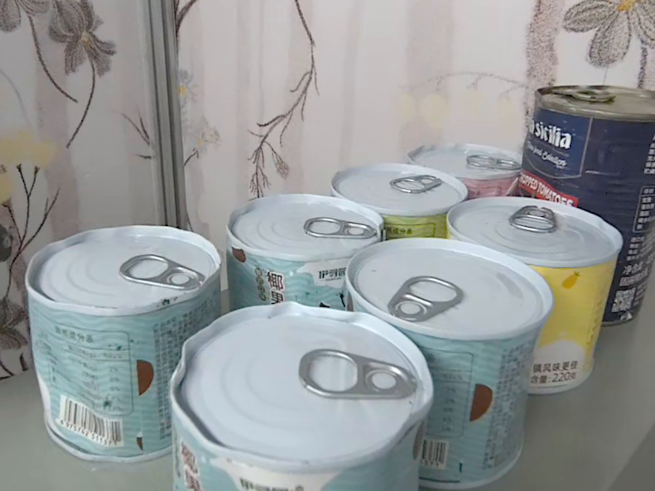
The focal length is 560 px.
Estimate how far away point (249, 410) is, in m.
0.151
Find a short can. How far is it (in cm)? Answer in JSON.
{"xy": [296, 235], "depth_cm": 25.8}
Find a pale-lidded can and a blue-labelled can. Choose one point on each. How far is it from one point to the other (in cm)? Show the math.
Pale-lidded can: at (125, 287), depth ≈ 20.9 cm
Blue-labelled can: at (605, 138), depth ≈ 26.7 cm
Gap across the image ≈ 22.1 cm
Depth gap = 26.7 - 20.9 = 5.8 cm
Distance = sqrt(gap across the image^2 + depth gap^2) = sqrt(22.1^2 + 5.8^2) = 22.8 cm
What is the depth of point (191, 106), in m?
0.865
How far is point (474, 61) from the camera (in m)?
0.552
